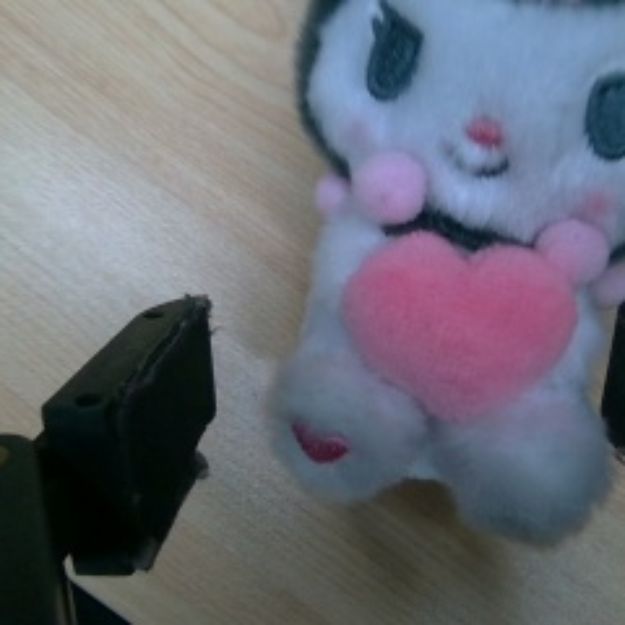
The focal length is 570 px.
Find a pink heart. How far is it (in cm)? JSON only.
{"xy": [459, 319], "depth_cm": 7.2}
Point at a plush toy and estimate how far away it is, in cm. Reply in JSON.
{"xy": [535, 128], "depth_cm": 7.4}
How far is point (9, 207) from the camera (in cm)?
12.9
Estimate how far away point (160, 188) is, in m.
0.126
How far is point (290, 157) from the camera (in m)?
0.123
